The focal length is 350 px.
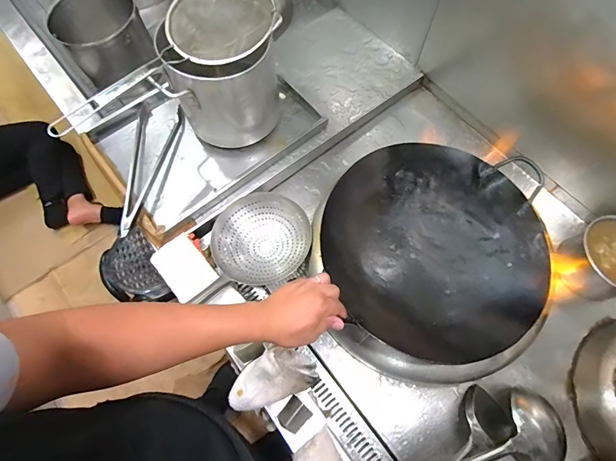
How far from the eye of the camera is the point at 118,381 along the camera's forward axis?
1.395ft

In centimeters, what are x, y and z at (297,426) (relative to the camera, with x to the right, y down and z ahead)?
(-2.0, 37.1, 65.9)

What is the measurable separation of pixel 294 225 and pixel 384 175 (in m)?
0.25

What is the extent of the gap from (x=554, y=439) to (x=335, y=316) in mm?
504

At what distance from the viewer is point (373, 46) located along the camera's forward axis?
3.504 feet

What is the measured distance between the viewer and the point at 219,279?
2.526ft

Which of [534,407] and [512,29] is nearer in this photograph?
[534,407]

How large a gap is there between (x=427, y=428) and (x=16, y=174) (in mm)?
1998

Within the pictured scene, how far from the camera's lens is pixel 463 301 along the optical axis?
69.0 centimetres

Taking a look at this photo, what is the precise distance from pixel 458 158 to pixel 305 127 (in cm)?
39.3

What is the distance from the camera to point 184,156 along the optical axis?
3.064ft

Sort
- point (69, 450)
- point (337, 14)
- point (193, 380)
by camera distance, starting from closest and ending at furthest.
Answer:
point (69, 450) → point (337, 14) → point (193, 380)

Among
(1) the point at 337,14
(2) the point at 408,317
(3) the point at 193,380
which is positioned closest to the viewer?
(2) the point at 408,317

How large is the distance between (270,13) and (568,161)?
859mm

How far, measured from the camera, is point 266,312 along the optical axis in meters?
0.51

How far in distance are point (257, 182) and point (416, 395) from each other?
0.62 metres

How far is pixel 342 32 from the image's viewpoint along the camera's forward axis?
1.10 m

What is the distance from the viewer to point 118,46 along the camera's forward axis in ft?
3.12

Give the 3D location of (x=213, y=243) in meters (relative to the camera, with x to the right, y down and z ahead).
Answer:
(-0.231, 0.032, 0.847)

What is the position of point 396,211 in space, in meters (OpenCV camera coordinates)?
(0.198, -0.044, 0.784)

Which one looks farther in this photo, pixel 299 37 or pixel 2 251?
pixel 2 251

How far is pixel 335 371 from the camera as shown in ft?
2.59

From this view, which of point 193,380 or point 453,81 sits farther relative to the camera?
point 193,380
